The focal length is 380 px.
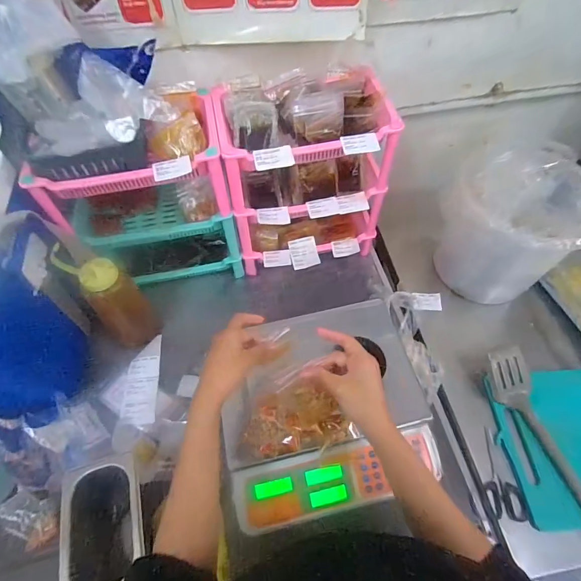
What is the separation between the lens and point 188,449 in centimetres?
40.8

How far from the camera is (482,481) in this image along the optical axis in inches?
23.79

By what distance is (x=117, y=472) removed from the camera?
547mm

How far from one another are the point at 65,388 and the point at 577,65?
4.126 ft

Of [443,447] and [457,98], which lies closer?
[443,447]

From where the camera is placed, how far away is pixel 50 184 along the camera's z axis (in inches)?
22.03

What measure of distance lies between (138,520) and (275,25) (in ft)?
2.543

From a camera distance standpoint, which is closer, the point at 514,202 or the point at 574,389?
the point at 514,202

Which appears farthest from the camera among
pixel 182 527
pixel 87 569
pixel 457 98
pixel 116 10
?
pixel 457 98

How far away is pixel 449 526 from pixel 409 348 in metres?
0.322

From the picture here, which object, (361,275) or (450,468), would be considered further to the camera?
(361,275)

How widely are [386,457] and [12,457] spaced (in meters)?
0.546

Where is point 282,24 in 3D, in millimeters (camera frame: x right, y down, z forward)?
(-13, -432, 613)

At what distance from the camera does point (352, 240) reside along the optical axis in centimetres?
83.6

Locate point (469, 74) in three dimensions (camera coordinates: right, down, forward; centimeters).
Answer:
(37.2, -45.0, 78.8)

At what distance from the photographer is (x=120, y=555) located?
498 mm

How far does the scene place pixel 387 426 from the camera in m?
0.438

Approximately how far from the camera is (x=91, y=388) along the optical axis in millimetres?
695

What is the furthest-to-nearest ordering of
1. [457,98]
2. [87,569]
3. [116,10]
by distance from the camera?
[457,98] → [116,10] → [87,569]

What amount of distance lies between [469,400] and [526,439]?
0.101 m

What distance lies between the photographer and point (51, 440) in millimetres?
626

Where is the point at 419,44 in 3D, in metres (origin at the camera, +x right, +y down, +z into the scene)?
(0.242, -0.459, 0.706)

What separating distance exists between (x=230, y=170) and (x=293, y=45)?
0.260 meters
